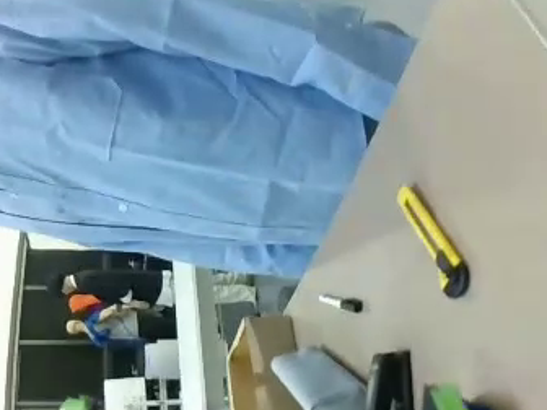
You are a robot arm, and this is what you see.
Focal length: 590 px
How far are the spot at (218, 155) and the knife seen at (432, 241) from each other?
Roughly 345 mm

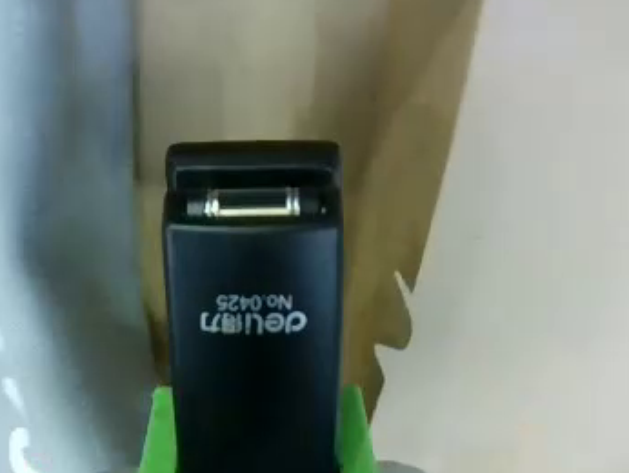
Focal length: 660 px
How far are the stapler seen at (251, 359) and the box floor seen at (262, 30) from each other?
Roughly 152 mm

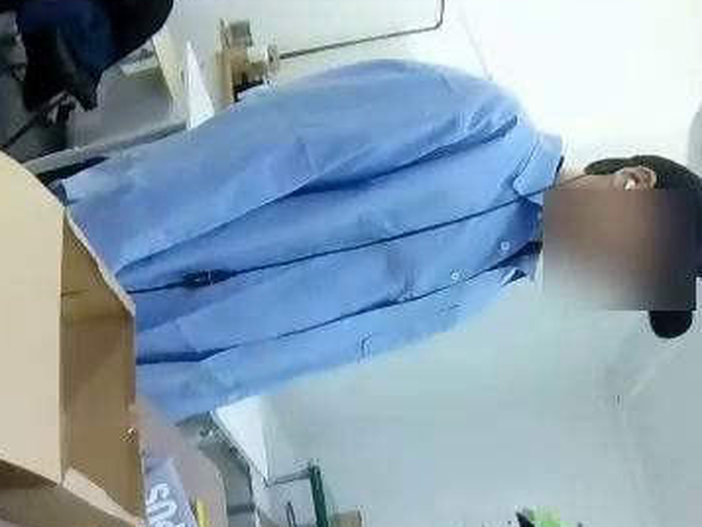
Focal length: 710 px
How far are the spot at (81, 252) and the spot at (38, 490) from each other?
Roughly 238 mm

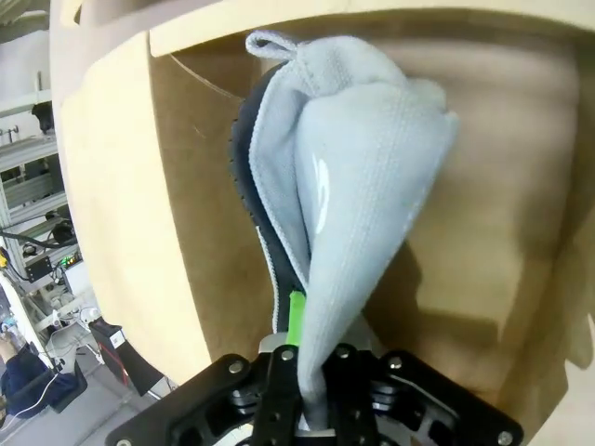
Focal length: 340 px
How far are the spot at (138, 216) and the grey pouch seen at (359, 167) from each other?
Roughly 152 mm

